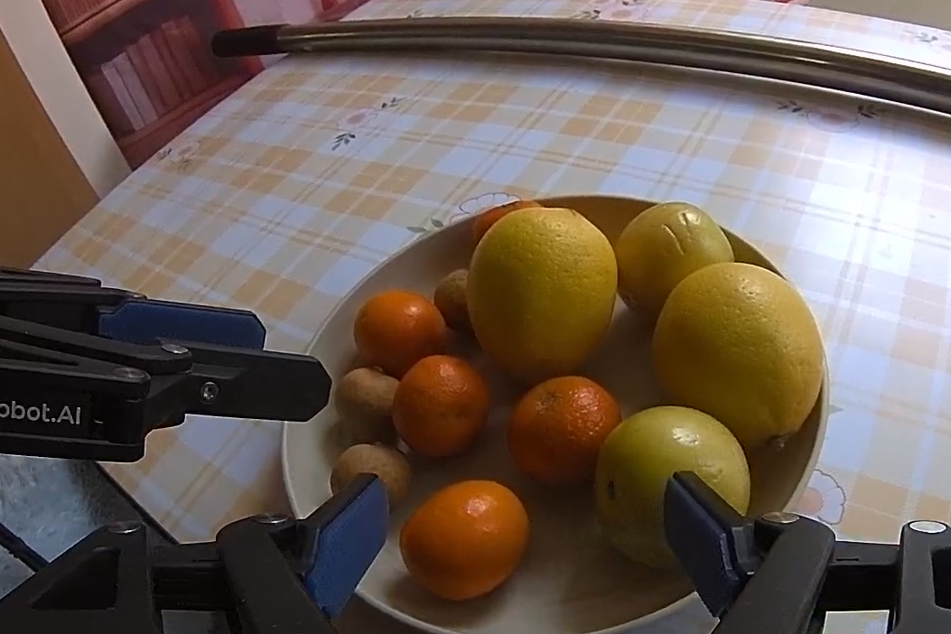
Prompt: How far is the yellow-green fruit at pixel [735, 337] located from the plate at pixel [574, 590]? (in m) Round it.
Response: 0.09

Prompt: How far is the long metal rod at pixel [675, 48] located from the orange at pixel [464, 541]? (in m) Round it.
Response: 0.35

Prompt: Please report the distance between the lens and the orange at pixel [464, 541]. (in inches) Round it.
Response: 7

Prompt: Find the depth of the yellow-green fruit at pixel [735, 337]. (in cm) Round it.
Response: 19

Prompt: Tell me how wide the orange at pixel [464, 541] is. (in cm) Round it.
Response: 4

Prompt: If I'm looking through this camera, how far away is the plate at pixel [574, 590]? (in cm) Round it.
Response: 20

